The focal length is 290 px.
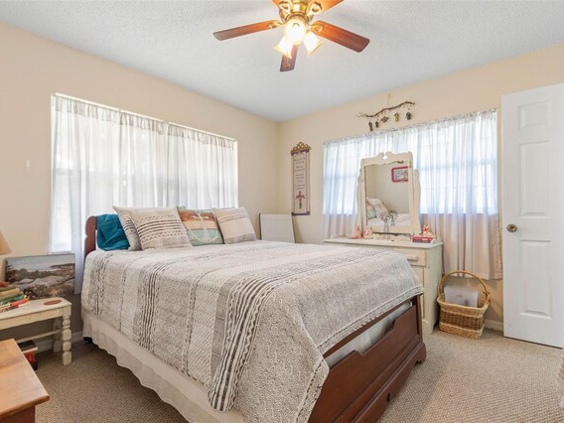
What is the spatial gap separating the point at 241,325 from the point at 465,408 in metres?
1.42

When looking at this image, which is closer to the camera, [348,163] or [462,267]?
[462,267]

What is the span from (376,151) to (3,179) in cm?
351

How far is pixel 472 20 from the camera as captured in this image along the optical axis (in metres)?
2.11

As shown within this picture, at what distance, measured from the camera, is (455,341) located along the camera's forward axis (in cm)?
245

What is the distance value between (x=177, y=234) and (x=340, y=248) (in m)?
1.39

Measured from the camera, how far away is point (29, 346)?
2.12 m

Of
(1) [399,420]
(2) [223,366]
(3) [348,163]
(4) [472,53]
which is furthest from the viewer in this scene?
(3) [348,163]

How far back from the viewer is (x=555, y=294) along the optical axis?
224cm

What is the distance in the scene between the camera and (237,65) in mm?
2794

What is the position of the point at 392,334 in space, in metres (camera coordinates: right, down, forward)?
(0.66, 0.72, 1.68)

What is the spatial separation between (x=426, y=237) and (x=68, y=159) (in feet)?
11.2

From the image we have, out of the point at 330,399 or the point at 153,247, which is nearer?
the point at 330,399

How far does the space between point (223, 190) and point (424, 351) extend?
277 centimetres

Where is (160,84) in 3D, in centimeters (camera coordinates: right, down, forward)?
(-129, -135, 313)

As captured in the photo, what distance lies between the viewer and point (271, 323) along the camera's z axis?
108 centimetres

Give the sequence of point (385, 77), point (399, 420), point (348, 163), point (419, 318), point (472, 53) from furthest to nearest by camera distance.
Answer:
point (348, 163), point (385, 77), point (472, 53), point (419, 318), point (399, 420)

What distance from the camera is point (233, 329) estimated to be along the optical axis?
1162 mm

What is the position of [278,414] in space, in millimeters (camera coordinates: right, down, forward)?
(-10, 694, 990)

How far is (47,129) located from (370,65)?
2.91 m

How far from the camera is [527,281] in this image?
93.1 inches

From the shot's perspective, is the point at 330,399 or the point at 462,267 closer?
the point at 330,399

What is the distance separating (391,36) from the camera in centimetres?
231
